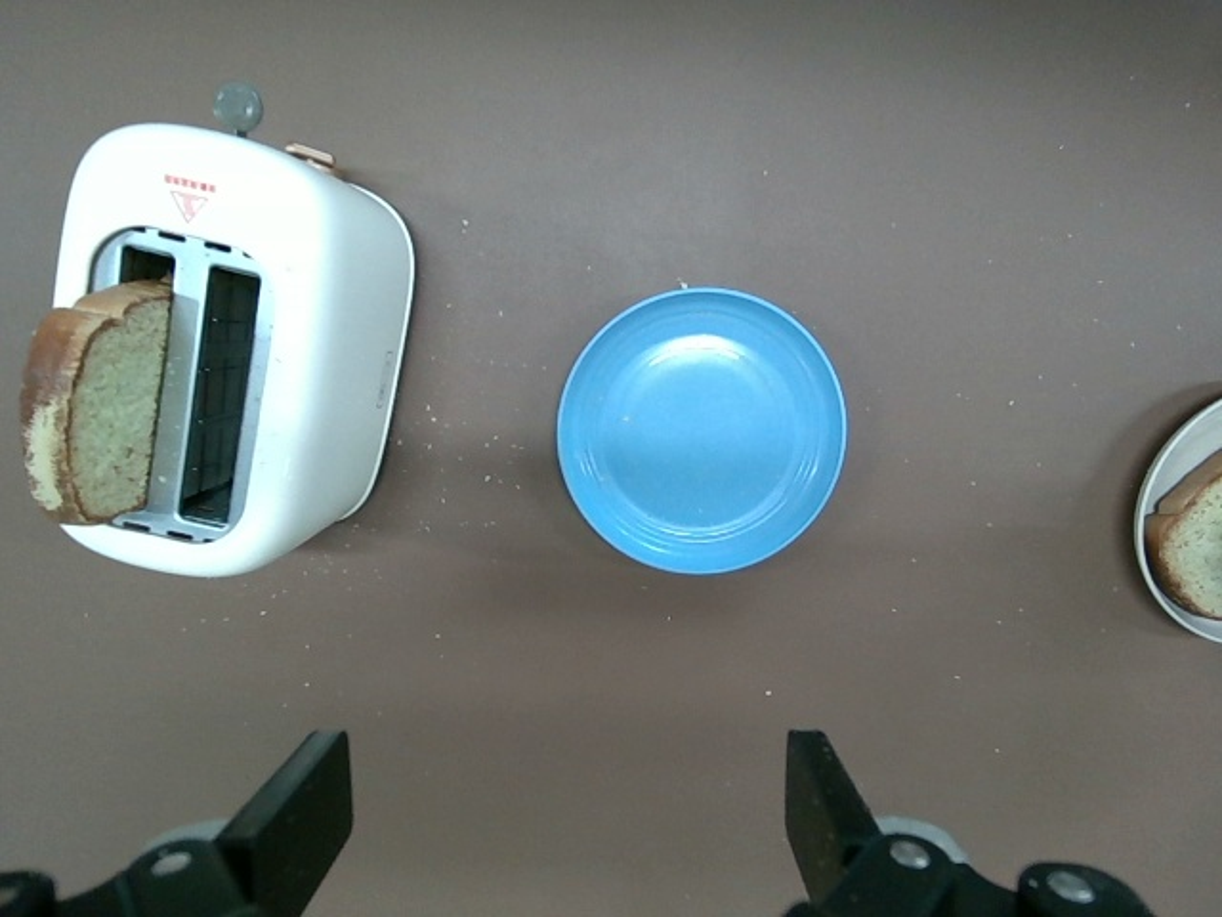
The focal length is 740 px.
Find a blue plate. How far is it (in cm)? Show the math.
Position in the image: (701, 430)
Endpoints: (558, 430), (846, 430)
Apparent size = 846 - 558 = 288 px
Actual size ≈ 19.8 cm
Depth = focal length * actual size / apparent size = 740 * 19.8 / 288 = 50.9 cm
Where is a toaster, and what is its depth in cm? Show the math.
Position in the image: (291, 262)
Endpoints: (189, 573), (256, 143)
Apparent size = sqrt((256 - 189)^2 + (573 - 143)^2) = 435 px
Actual size ≈ 21.5 cm
Depth = focal length * actual size / apparent size = 740 * 21.5 / 435 = 36.6 cm
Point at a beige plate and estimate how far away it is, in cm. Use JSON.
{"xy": [1190, 447], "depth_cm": 53.2}
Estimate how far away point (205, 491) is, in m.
0.40
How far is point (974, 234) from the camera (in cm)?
51.2
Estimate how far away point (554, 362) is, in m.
0.52
